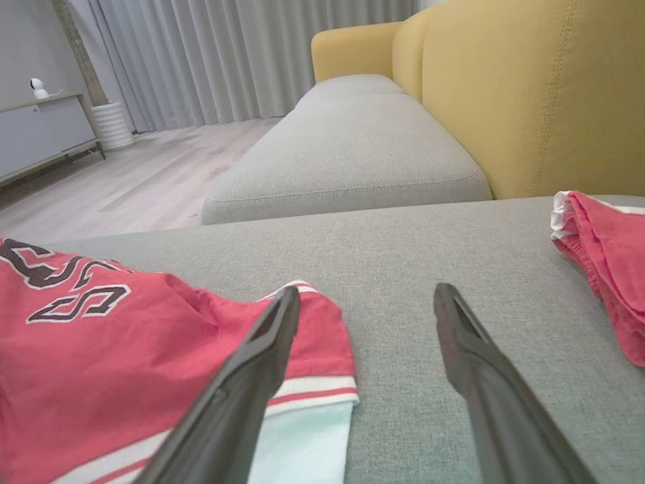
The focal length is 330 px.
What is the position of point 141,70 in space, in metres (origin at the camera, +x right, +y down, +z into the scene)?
(-1.778, -1.684, 3.601)

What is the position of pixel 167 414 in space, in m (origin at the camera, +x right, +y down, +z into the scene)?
(-0.079, 0.087, 0.171)

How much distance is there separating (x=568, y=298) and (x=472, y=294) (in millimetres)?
66

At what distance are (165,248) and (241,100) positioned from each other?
3.63 m

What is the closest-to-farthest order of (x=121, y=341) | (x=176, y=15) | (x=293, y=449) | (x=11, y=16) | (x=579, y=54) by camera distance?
(x=293, y=449)
(x=121, y=341)
(x=579, y=54)
(x=11, y=16)
(x=176, y=15)

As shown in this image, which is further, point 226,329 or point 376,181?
point 376,181

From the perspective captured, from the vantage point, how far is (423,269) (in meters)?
0.27

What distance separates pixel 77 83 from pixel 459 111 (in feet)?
11.57

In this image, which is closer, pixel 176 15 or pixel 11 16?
pixel 11 16

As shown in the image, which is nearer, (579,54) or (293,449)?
(293,449)

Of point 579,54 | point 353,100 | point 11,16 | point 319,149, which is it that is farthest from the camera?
point 11,16

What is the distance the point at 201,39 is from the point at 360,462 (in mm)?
4019

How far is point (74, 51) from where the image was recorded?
3.00 metres

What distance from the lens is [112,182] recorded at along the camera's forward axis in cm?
222.4

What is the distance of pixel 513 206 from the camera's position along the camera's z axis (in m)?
0.36

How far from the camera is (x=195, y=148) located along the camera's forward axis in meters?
2.81

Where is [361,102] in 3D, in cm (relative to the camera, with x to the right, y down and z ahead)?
(14.5, -51.4, 126.3)

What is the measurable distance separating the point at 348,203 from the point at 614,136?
1.380 ft

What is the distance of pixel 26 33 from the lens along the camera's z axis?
272.3cm

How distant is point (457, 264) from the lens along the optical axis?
26.6cm

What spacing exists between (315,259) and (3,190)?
10.075 feet

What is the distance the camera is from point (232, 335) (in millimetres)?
195

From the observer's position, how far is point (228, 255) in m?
0.34
